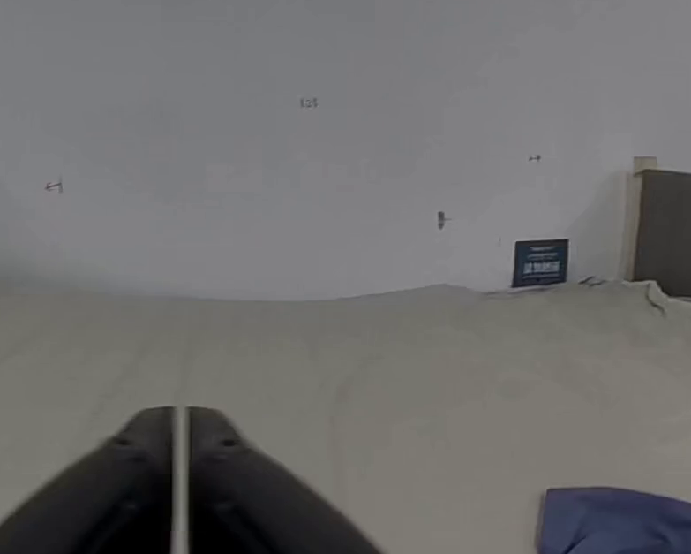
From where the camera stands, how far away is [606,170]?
1328 mm

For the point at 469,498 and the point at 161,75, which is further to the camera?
the point at 161,75

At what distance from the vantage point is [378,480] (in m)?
0.54

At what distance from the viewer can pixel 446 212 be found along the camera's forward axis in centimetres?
126.9

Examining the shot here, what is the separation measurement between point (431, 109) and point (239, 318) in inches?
26.80

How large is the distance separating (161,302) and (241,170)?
36.5 cm

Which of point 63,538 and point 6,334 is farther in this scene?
point 6,334

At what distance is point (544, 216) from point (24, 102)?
1.40m

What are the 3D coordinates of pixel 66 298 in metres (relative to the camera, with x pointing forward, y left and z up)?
(1.027, 0.630, -0.065)

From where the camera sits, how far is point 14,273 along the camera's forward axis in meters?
1.12

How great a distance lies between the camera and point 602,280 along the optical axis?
1310mm

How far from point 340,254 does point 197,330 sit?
44.7 cm

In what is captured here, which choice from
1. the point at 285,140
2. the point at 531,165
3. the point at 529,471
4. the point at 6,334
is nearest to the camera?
the point at 529,471

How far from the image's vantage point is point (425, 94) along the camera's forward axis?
3.899 feet

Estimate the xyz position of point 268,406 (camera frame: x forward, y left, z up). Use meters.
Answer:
(0.682, 0.098, -0.179)

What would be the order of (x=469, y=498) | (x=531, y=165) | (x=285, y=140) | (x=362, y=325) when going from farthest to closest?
(x=531, y=165), (x=285, y=140), (x=362, y=325), (x=469, y=498)

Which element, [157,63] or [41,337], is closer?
[41,337]

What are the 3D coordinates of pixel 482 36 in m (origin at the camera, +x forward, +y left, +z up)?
(1.177, -0.383, 0.581)

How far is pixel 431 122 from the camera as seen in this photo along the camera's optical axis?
120.7 cm

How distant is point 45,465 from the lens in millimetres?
467

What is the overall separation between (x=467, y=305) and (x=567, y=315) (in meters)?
0.23

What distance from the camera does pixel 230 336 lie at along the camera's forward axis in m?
0.91

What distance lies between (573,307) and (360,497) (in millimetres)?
812
